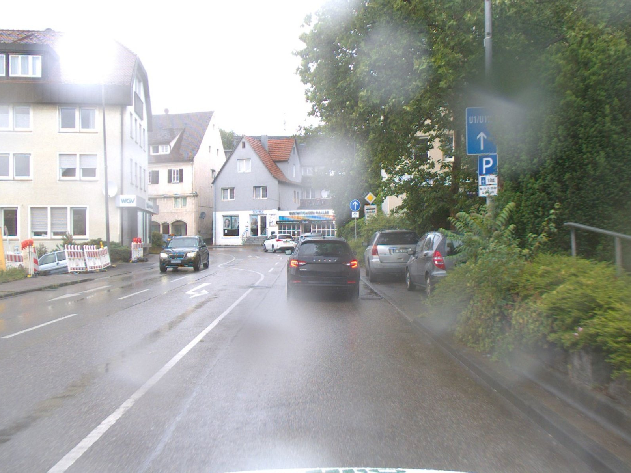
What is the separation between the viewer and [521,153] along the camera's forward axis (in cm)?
999

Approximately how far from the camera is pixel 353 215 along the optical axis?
115 feet

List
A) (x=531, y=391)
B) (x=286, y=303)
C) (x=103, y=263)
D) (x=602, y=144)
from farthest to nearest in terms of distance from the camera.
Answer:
1. (x=103, y=263)
2. (x=286, y=303)
3. (x=602, y=144)
4. (x=531, y=391)

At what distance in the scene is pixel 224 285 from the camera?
19.4 meters

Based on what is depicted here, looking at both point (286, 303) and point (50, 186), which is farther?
point (50, 186)

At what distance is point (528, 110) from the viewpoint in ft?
34.2

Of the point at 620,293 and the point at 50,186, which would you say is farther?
the point at 50,186

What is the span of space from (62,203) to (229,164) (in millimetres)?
33724

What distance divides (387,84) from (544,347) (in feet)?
31.7

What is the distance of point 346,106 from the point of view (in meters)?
16.8

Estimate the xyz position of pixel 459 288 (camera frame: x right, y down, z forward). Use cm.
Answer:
(206, 71, 909)

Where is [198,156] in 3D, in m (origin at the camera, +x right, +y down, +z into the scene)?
(-13.45, -8.71, 73.03)

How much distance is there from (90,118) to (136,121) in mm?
3456

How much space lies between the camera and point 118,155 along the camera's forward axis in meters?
38.4

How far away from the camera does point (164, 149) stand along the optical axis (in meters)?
74.6

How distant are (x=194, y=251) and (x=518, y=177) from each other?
67.4 ft

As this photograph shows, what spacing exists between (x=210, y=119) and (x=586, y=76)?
71.3 meters

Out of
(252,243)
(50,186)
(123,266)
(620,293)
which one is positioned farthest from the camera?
(252,243)

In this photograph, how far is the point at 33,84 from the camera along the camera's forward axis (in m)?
37.6

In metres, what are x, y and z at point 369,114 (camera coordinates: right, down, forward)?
(1.58, -3.39, 18.53)

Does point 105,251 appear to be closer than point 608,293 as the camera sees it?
No

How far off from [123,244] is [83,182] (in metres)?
4.24

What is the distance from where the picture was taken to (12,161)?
123ft
